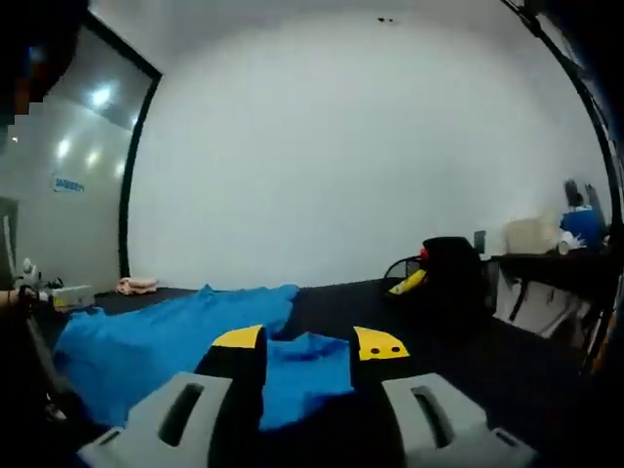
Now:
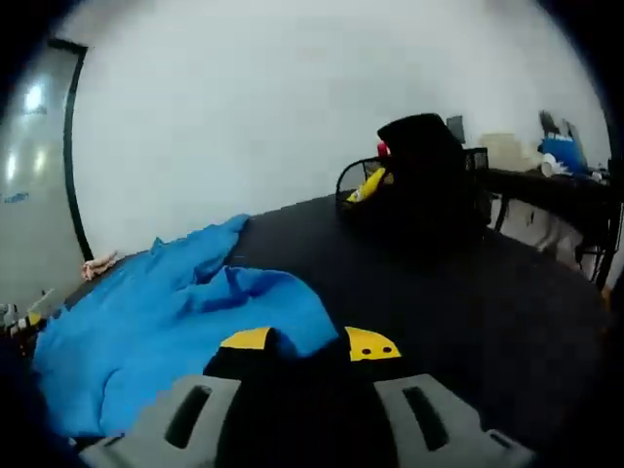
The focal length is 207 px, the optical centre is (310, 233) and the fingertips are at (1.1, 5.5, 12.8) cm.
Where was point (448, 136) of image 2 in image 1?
[471, 250]
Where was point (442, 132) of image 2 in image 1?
[465, 249]
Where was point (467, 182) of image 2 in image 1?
[478, 284]
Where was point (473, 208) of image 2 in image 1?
[484, 303]
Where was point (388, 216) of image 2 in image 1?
[421, 308]
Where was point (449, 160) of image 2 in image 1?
[467, 269]
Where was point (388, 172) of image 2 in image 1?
[426, 274]
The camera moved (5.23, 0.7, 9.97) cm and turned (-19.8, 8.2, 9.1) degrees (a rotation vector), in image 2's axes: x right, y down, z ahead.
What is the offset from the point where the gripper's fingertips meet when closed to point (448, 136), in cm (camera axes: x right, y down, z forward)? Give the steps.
Same point in image 1: (471, 250)
Lens distortion: too large to triangulate
Depth: about 15.6 cm
Right of the camera: about 13.9 cm
Down from the camera: about -9.8 cm
Offset = (right, down, depth) - fingertips = (13.9, -9.8, 15.6) - (1.1, 5.5, 12.8) = (12.8, -15.3, 2.8) cm
Would closing now pinch that exact spot? no
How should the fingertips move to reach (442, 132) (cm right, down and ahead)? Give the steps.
Same point in image 1: (465, 249)
Lens distortion: too large to triangulate
Depth: about 15.6 cm
Right of the camera: about 13.0 cm
Down from the camera: about -10.0 cm
Offset = (right, down, depth) - fingertips = (13.0, -10.0, 15.6) - (1.1, 5.5, 12.8) = (11.9, -15.5, 2.8) cm
Would closing now pinch that exact spot? no
